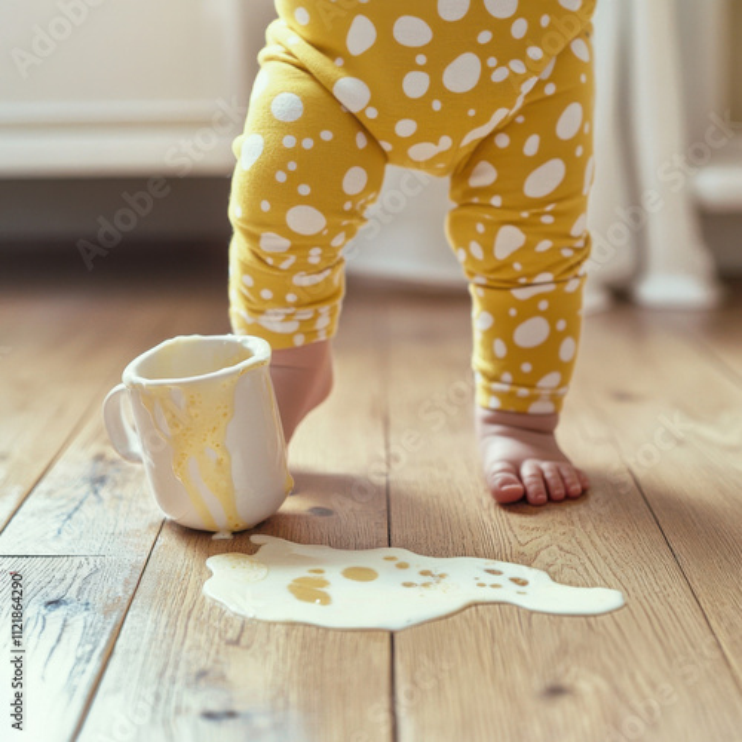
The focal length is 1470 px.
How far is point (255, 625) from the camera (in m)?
0.702
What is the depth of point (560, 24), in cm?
81.1
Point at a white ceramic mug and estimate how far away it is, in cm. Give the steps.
Position in the image: (204, 429)
Endpoints: (165, 342), (248, 527)
Span in pixels = sqrt((248 - 165)**2 + (527 - 342)**2) = 203 px
Real span ~ 10.7 cm
Depth = focal length * real span / span in pixels = 1470 * 10.7 / 203 = 77.5 cm
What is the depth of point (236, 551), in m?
0.770
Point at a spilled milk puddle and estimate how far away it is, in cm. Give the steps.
Position in the image: (382, 585)
Endpoints: (207, 582), (622, 597)
Span in pixels = sqrt((622 - 207)**2 + (597 - 582)**2) = 415 px
Real span ~ 20.7 cm
Depth = focal length * real span / span in pixels = 1470 * 20.7 / 415 = 73.3 cm
